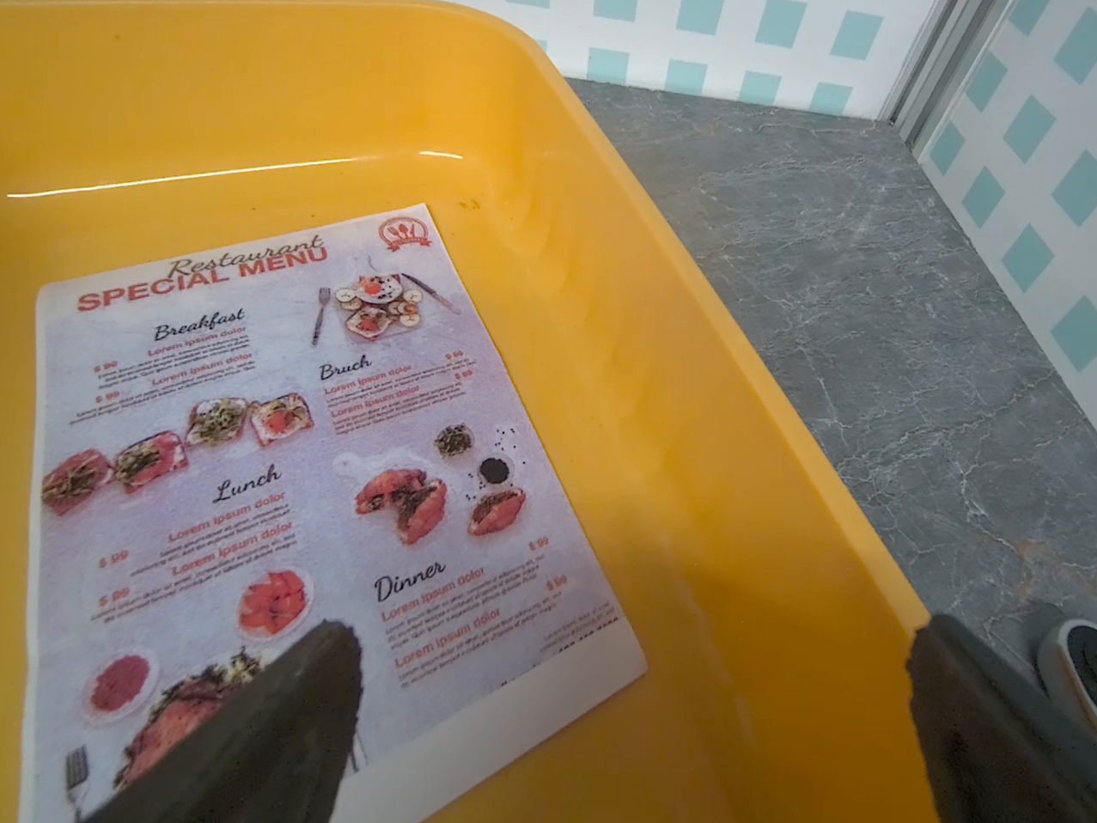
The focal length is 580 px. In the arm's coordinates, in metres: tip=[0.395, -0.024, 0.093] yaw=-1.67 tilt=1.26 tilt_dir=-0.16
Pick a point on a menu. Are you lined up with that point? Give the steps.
Menu: pixel (294, 467)
Where the gripper would land, going straight down: (584, 773)
Gap right in the image ≈ -0.100 m
Gap up in the image ≈ 0.071 m
Image right, in the arm's axes = (cos(yaw), sin(yaw)) = (cos(-1.67), sin(-1.67)) = (-0.099, -0.995)
Image up, in the arm's axes = (-sin(yaw), cos(yaw)) = (0.995, -0.099)
Move = gap right × image right + gap up × image up = -0.100 × (-0.099, -0.995) + 0.071 × (0.995, -0.099) = (0.081, 0.092) m
New position = tip + move = (0.395, -0.024) + (0.081, 0.092) = (0.476, 0.068) m
Distance to move = √(0.081² + 0.092²) = 0.123 m
Lined up (within 0.02 m)? 0.123 ≥ 0.02, so no
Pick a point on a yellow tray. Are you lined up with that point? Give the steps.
Yellow tray: pixel (752, 757)
Where the gripper would land, going straight down: (584, 773)
Gap right in the image ≈ 0.045 m
Gap up in the image ≈ 0.005 m
Image right, in the arm's axes = (cos(yaw), sin(yaw)) = (cos(-1.67), sin(-1.67)) = (-0.099, -0.995)
Image up, in the arm's axes = (-sin(yaw), cos(yaw)) = (0.995, -0.099)
Move = gap right × image right + gap up × image up = 0.045 × (-0.099, -0.995) + 0.005 × (0.995, -0.099) = (0.001, -0.045) m
New position = tip + move = (0.395, -0.024) + (0.001, -0.045) = (0.396, -0.069) m
Distance to move = √(0.001² + (-0.045)²) = 0.045 m
Lined up (within 0.02 m)? 0.045 ≥ 0.02, so no
